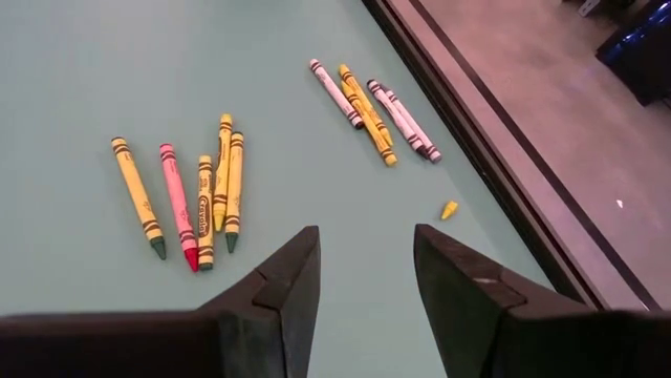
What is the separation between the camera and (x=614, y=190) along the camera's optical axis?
5.493ft

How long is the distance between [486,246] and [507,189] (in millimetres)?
56

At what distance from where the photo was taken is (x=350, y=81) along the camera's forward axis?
313 mm

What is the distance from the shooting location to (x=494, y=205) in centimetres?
29.3

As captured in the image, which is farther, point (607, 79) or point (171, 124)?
point (607, 79)

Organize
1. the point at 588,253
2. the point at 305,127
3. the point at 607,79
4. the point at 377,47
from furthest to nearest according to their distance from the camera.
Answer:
the point at 607,79 > the point at 588,253 > the point at 377,47 > the point at 305,127

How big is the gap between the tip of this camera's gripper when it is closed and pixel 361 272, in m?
0.13

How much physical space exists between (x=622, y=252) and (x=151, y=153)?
1.89 m

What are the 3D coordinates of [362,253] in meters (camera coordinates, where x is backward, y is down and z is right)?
(-0.243, 0.046, 0.019)

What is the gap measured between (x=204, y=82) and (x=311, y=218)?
146 mm

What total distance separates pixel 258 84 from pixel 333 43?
98 mm

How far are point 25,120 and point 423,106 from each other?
313 millimetres

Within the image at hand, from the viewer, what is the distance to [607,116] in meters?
1.96

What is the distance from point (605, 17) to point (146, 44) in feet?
11.15

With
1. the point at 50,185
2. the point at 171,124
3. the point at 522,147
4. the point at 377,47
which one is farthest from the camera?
the point at 522,147

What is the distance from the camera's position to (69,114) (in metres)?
0.24

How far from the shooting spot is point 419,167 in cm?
29.3

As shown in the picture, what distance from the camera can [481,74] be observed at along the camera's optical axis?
6.096 feet

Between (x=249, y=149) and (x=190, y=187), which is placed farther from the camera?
(x=249, y=149)

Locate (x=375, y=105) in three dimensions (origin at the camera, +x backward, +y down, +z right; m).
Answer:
(-0.317, -0.077, 0.037)

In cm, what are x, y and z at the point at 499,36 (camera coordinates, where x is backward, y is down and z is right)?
(-208.2, -93.7, 100.7)

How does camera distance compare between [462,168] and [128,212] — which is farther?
[462,168]

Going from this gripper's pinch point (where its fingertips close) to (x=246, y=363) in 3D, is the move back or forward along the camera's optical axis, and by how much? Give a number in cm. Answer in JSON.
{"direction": "back", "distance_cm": 6.5}

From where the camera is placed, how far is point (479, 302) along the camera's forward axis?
67mm

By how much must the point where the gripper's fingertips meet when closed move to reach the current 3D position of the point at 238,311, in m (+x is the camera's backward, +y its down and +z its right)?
(0.052, 0.002, -0.027)

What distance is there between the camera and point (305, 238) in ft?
0.31

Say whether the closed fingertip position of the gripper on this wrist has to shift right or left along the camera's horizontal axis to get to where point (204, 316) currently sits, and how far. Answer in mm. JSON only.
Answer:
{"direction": "left", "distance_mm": 25}
